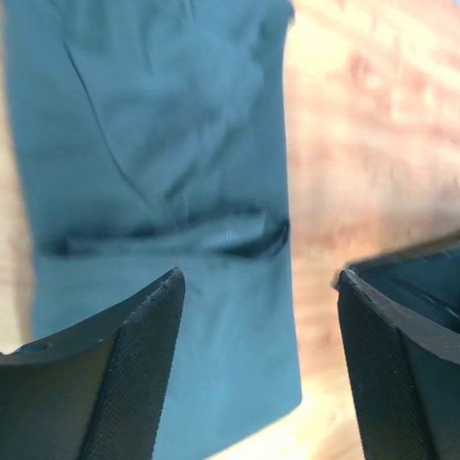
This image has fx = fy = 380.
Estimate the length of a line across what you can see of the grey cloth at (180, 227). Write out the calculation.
Real size ≈ 19.9 cm
Endpoints: (32, 231), (287, 225)
Apparent size = √((287 - 32)² + (231 - 225)²) = 255 px
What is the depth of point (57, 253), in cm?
22.8
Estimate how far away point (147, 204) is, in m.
0.252
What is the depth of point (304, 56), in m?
0.357
